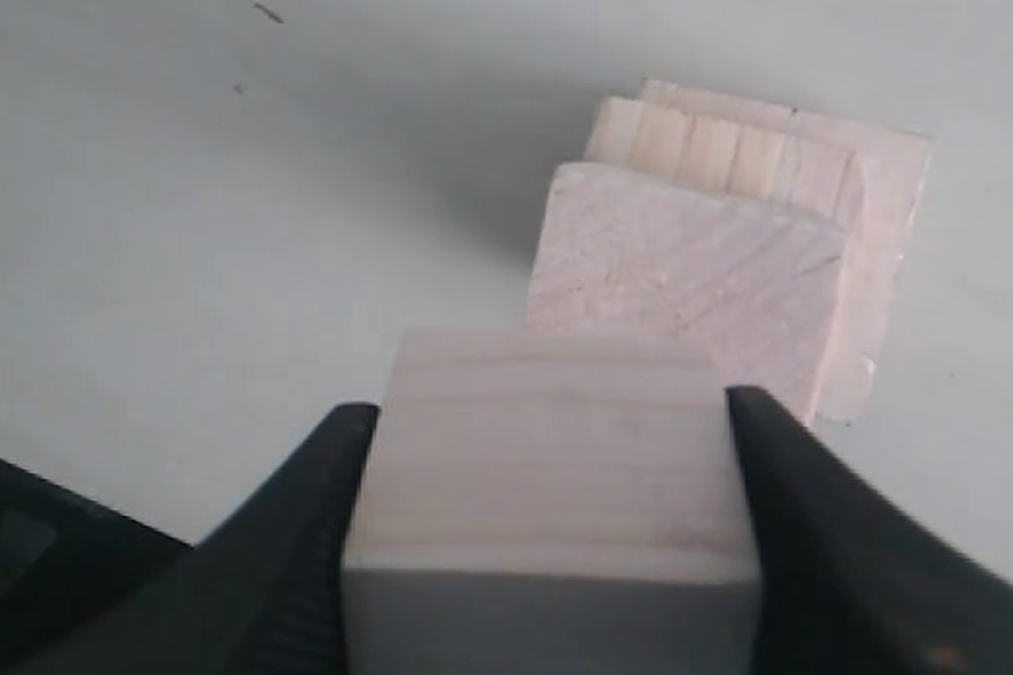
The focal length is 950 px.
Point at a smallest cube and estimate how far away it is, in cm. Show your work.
Position in the image: (550, 549)
Opposite edges: (354, 518), (748, 518)
Apparent size = 748 - 354 = 394 px
Actual size ≈ 4.1 cm
Distance = focal length × actual size / apparent size = 950 × 4.1 / 394 = 9.9 cm
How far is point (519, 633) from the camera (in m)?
0.099
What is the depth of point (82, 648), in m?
0.070
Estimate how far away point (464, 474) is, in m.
0.104
